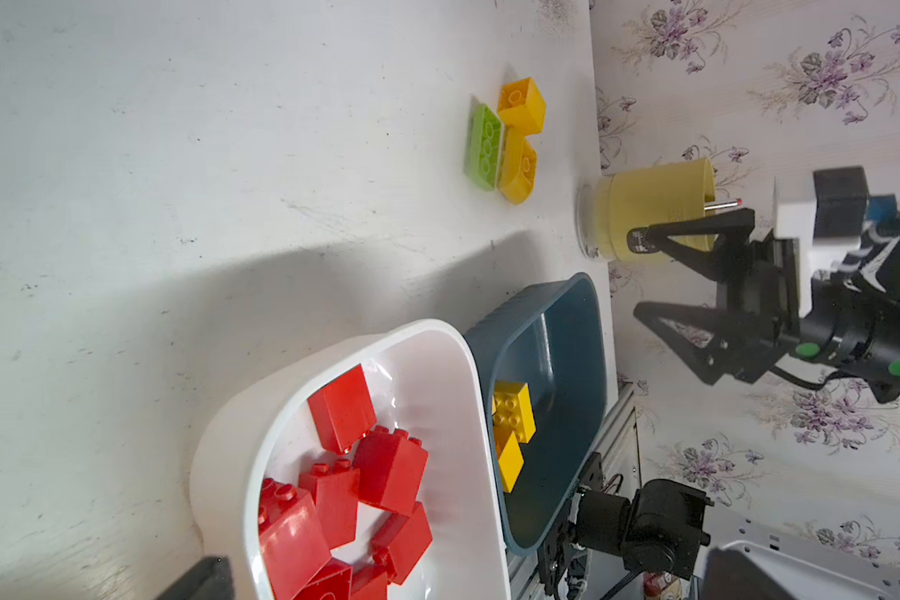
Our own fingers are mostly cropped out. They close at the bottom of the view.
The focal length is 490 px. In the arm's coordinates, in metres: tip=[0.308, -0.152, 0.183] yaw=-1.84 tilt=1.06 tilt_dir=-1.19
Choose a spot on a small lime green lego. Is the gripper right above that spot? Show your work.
Small lime green lego: pixel (485, 132)
Spot straight below the gripper: (102, 464)
Error right in the image ≈ 0.271 m
Error up in the image ≈ 0.222 m
Image right, in the arm's axes = (cos(yaw), sin(yaw)) = (cos(-1.84), sin(-1.84)) = (-0.266, -0.964)
Image up, in the arm's axes = (-sin(yaw), cos(yaw)) = (0.964, -0.266)
Move = error right × image right + error up × image up = 0.271 × (-0.266, -0.964) + 0.222 × (0.964, -0.266) = (0.142, -0.320) m
Goal = tip + move = (0.308, -0.152) + (0.142, -0.320) = (0.450, -0.472) m
Length of the move = √(0.142² + (-0.320)²) = 0.350 m
Lined up (within 0.02 m)? 0.350 ≥ 0.02, so no
